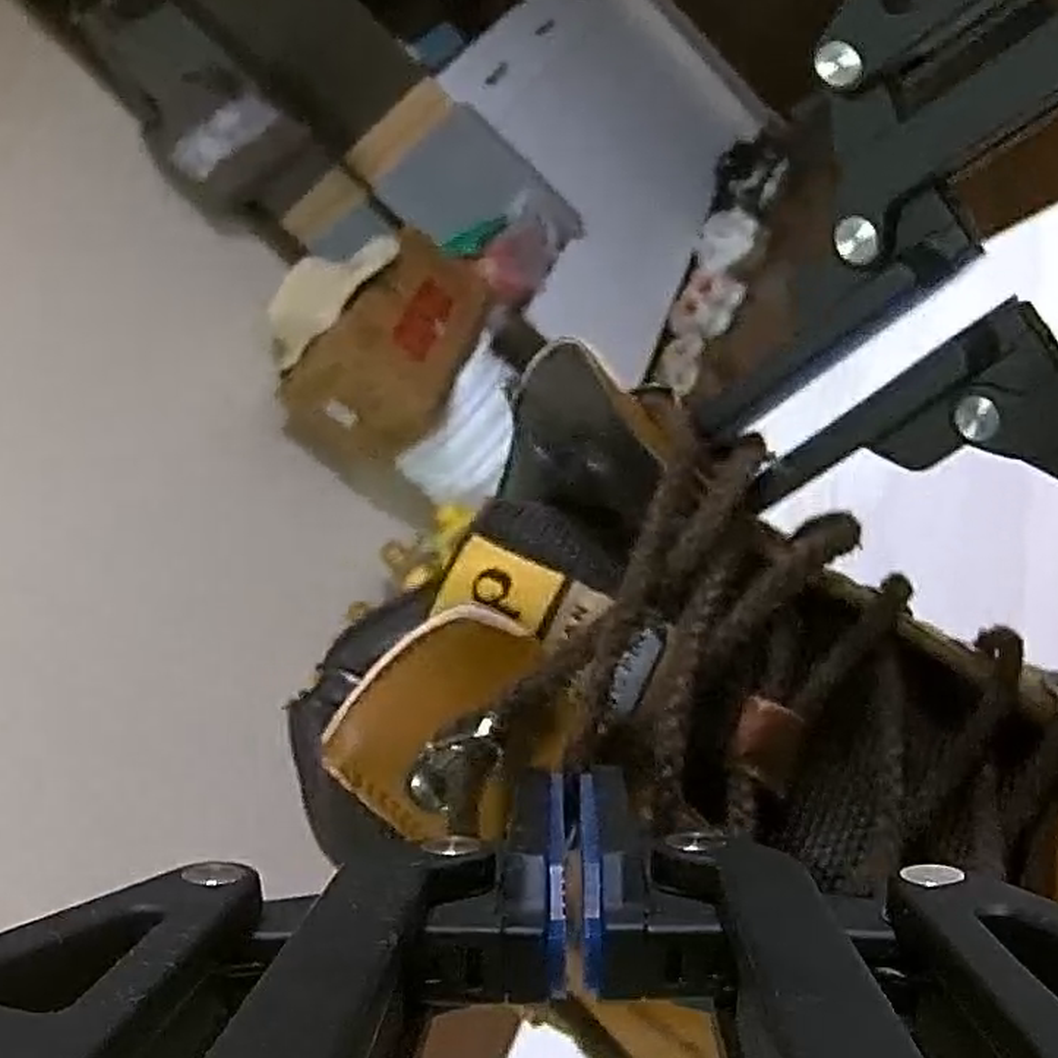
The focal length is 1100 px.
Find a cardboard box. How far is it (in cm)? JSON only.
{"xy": [368, 384], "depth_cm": 223.3}
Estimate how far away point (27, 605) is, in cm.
183.7
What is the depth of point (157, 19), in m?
2.51
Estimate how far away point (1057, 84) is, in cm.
12.4
